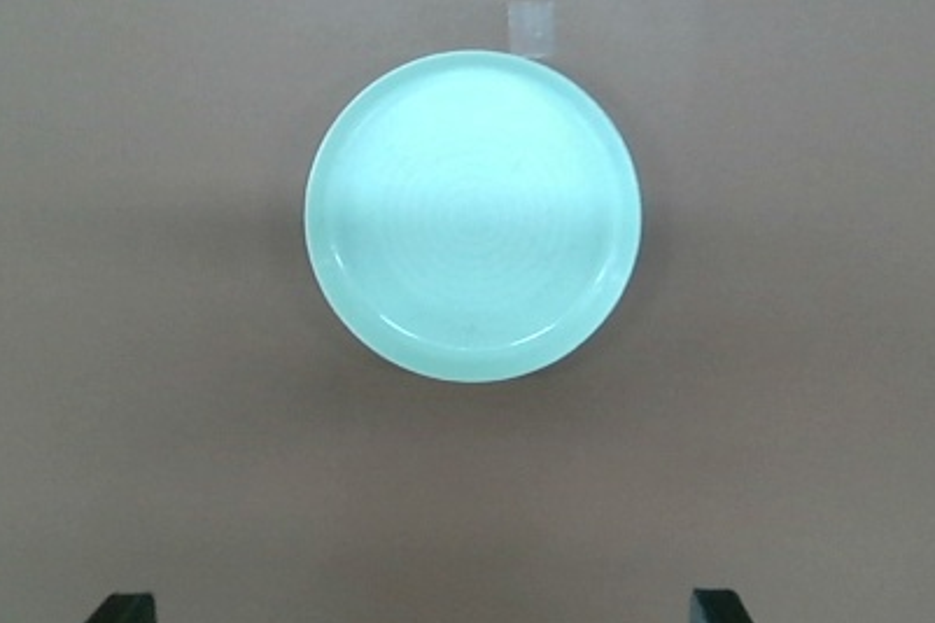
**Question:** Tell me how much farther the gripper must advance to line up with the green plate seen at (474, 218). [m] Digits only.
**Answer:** 0.354

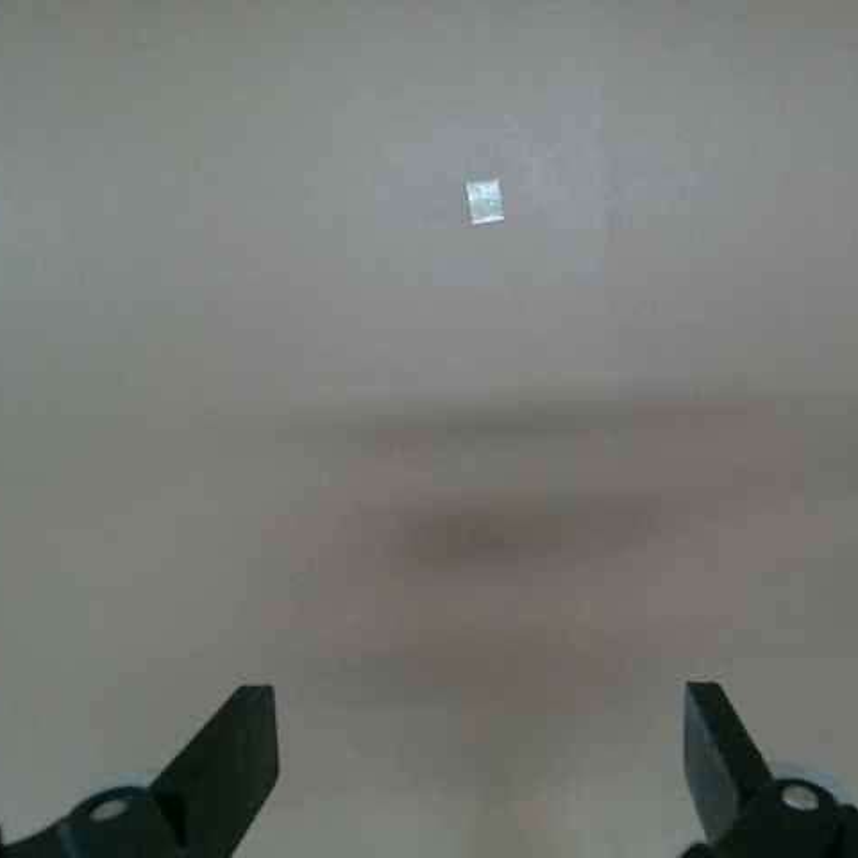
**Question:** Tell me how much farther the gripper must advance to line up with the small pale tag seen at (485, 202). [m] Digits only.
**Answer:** 0.375

